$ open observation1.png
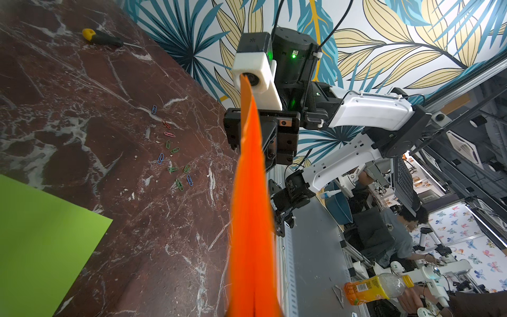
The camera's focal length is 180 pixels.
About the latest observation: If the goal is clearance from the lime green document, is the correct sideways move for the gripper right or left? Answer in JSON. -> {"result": "right"}
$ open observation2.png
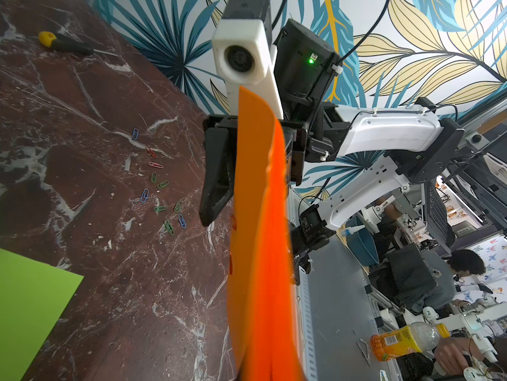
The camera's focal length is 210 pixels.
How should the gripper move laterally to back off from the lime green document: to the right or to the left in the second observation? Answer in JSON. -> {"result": "right"}
